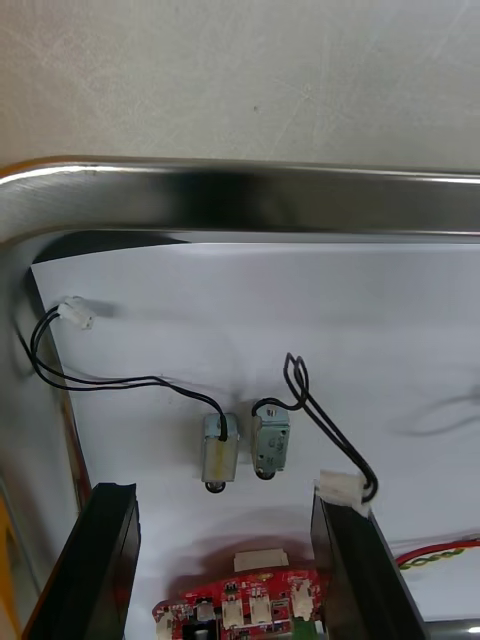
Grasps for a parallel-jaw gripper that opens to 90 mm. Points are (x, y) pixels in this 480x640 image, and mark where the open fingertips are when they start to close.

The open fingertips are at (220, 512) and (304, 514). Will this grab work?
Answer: No

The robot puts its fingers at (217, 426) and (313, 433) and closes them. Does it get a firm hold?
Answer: Yes

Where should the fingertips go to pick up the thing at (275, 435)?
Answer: [[226, 440], [309, 429]]

